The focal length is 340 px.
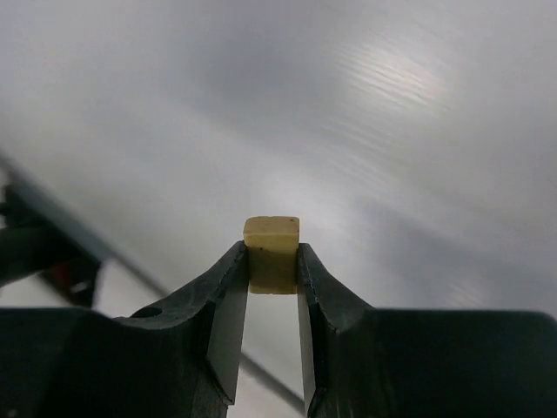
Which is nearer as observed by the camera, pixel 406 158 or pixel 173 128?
pixel 406 158

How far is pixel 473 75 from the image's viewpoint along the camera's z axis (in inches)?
7.06

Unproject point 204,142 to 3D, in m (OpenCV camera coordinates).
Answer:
(-0.064, -0.051, 0.271)

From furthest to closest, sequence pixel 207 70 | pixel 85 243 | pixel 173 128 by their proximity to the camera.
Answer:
1. pixel 85 243
2. pixel 173 128
3. pixel 207 70

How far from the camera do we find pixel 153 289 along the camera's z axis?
345mm

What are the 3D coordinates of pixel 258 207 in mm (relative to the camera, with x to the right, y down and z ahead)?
(-22, 1, 263)

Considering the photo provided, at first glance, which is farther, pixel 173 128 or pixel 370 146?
pixel 173 128

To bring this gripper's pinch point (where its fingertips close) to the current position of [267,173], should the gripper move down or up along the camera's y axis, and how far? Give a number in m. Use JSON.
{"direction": "up", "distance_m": 0.043}

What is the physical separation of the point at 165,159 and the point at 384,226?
19.1cm

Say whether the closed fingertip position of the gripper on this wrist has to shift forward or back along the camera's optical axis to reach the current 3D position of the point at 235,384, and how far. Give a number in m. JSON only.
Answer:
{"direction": "back", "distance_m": 0.037}

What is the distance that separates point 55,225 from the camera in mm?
403

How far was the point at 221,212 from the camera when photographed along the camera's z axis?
0.280 meters

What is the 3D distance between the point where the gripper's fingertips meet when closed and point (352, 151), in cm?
10.1

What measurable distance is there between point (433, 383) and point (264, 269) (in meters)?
0.109

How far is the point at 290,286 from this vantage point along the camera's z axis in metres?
0.140

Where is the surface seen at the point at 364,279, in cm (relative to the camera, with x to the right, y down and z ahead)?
(5.4, 5.1, 23.6)

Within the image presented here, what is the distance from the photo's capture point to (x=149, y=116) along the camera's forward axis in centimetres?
29.3

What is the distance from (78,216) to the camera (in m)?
0.377

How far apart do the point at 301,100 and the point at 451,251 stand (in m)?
0.134

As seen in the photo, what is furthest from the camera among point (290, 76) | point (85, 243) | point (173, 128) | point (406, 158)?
point (85, 243)

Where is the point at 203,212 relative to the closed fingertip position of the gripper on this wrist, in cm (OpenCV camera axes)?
(-6.4, -1.4, 14.0)

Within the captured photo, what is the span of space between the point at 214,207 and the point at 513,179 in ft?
0.683

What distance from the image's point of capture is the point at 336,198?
23.1cm

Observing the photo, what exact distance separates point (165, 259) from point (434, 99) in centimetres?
26.4

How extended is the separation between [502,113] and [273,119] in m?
0.138

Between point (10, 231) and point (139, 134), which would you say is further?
point (10, 231)

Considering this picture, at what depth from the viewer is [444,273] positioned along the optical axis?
0.688 ft
